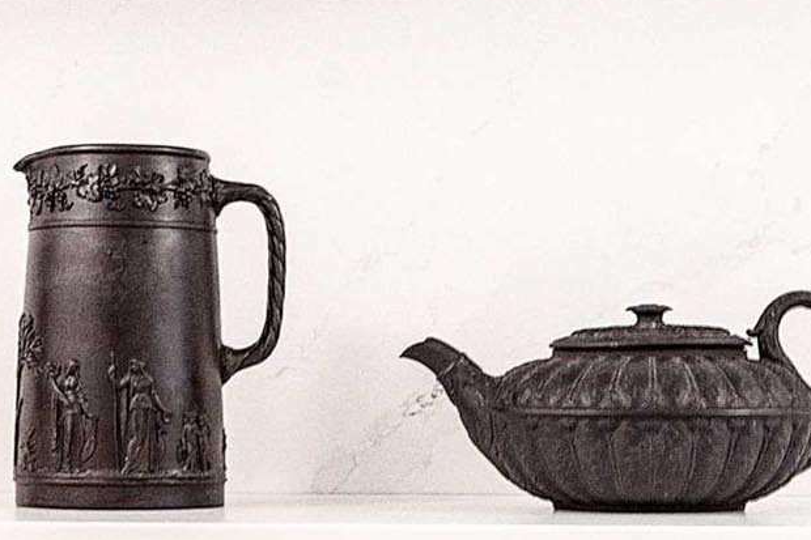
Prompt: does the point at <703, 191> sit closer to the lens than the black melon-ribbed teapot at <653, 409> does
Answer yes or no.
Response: no

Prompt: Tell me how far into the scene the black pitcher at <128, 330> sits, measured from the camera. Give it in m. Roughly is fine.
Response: 1.35 m

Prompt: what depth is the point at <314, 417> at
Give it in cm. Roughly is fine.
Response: 156 cm

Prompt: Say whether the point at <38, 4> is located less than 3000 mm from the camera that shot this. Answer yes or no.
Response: yes

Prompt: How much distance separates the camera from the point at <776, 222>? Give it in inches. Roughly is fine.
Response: 62 in

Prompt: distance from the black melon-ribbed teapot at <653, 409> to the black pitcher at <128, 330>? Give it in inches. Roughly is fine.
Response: 10 in

